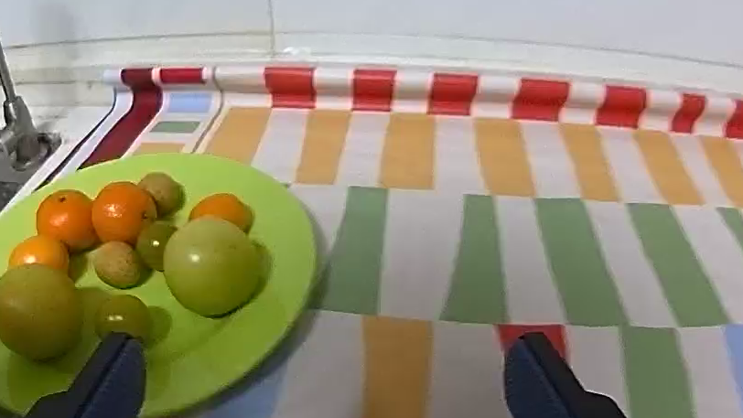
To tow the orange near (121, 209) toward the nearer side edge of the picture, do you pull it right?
No.

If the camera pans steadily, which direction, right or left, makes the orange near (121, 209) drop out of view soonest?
Right.

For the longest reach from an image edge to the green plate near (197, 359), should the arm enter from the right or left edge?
Right.

